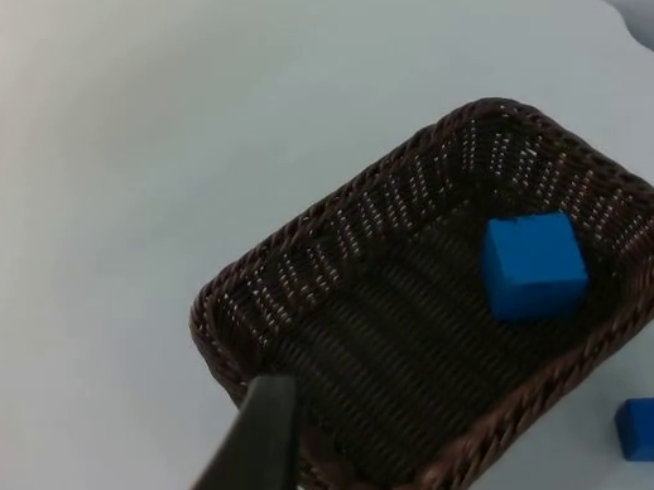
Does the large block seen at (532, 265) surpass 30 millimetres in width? yes
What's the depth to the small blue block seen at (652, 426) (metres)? roughly 0.452 metres
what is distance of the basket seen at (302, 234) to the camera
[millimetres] roughly 508 millimetres
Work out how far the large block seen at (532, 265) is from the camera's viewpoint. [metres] roughly 0.478 metres
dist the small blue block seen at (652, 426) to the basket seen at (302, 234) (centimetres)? roughly 23.7 centimetres
